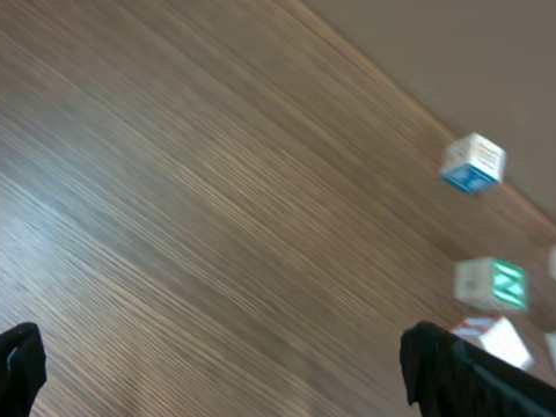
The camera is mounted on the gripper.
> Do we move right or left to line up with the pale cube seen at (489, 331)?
Hmm, right.
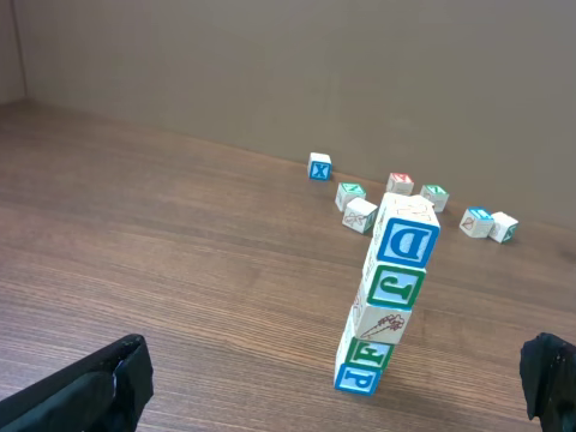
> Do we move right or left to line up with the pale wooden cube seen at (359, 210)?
Hmm, right.
